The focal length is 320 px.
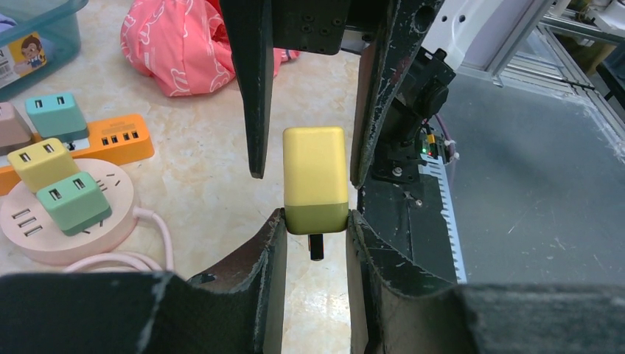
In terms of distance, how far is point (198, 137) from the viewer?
42.7 centimetres

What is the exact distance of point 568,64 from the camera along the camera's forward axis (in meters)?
0.851

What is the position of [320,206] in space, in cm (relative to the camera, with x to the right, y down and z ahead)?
(0.1, 1.2, 13.1)

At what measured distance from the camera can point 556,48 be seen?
90.3 cm

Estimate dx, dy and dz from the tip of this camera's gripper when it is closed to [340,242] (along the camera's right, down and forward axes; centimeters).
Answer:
(2.6, 5.7, 22.4)

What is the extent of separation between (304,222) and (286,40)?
0.341 ft

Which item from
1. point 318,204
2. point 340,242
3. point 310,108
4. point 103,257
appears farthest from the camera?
point 310,108

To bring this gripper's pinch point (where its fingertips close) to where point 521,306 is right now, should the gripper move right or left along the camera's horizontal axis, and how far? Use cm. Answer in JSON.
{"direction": "right", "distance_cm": 2.0}

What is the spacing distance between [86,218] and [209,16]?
31.8cm

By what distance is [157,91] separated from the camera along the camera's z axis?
46.5 centimetres

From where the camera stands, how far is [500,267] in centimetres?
39.5

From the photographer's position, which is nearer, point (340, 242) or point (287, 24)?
point (287, 24)

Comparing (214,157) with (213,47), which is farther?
(213,47)

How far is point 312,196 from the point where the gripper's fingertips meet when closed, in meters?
0.022

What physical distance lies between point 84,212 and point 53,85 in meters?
0.272

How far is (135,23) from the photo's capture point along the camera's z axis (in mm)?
428

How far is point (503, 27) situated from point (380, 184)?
47.1 cm

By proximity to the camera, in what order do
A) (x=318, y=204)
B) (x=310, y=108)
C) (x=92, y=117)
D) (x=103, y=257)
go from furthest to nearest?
1. (x=310, y=108)
2. (x=92, y=117)
3. (x=103, y=257)
4. (x=318, y=204)

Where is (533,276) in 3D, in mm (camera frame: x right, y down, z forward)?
(272, 125, 396)

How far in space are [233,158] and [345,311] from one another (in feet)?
0.765

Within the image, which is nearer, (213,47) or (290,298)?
(290,298)

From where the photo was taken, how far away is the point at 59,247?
10.88 inches

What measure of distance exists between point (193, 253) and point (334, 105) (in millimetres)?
326

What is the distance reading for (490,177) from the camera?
49.8 cm

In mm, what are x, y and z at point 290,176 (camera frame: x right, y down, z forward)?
(-11, 0, 130)

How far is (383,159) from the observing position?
0.459 meters

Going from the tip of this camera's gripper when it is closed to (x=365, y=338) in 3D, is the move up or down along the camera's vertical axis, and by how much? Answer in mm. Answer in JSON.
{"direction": "down", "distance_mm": 20}
